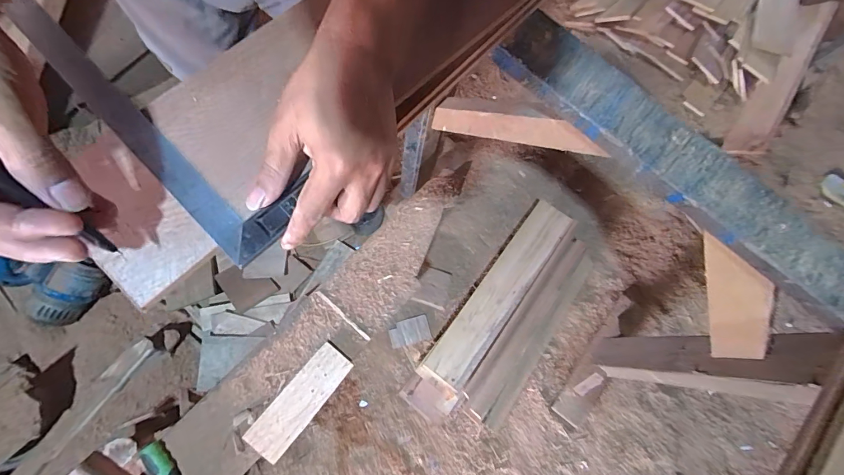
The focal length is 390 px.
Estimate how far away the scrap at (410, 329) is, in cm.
106.9
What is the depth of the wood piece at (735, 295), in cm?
54.7
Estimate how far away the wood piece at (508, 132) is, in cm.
60.0
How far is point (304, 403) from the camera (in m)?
0.707
